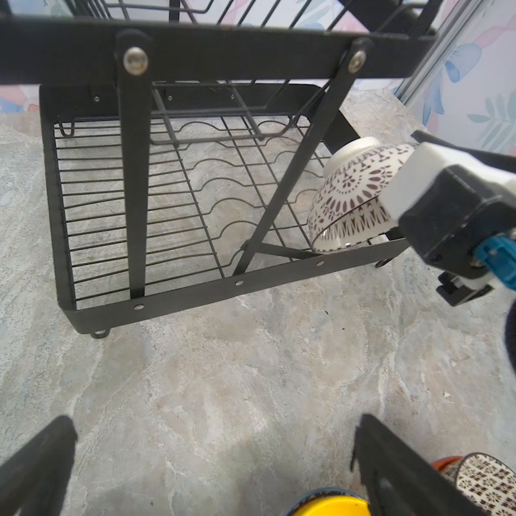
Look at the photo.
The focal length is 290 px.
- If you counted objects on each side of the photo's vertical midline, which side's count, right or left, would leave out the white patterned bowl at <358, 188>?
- left
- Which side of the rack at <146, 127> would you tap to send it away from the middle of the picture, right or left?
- right
